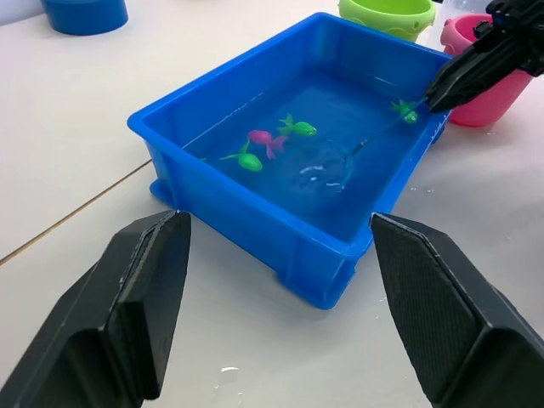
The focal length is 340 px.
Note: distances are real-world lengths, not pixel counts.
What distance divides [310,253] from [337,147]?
0.14 m

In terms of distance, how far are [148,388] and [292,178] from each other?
0.719 feet

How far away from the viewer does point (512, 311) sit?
0.186ft

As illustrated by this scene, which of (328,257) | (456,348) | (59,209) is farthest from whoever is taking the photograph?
(59,209)

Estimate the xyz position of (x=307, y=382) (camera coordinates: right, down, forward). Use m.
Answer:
(0.021, 0.096, 0.183)

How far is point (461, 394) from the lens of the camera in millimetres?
60

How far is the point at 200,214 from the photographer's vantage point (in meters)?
0.25

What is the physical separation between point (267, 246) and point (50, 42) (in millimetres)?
434

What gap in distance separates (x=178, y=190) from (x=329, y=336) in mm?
141

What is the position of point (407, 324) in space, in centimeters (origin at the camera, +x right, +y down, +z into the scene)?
(3.2, 2.7, 7.6)

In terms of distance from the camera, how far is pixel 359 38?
1.128 ft

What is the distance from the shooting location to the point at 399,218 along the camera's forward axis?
8.8cm

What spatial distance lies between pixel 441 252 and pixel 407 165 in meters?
0.16

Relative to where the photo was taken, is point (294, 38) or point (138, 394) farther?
point (294, 38)

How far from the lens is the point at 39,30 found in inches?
17.67

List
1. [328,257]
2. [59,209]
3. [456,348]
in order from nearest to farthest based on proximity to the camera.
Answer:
[456,348], [328,257], [59,209]

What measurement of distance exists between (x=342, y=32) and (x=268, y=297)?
11.50 inches

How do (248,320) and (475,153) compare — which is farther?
(475,153)

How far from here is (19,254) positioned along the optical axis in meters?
0.23

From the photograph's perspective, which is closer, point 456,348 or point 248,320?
point 456,348

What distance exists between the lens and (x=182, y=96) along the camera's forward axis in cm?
24.3

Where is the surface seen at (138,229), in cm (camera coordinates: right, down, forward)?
(-2.9, 0.5, 7.4)

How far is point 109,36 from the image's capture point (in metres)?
0.46
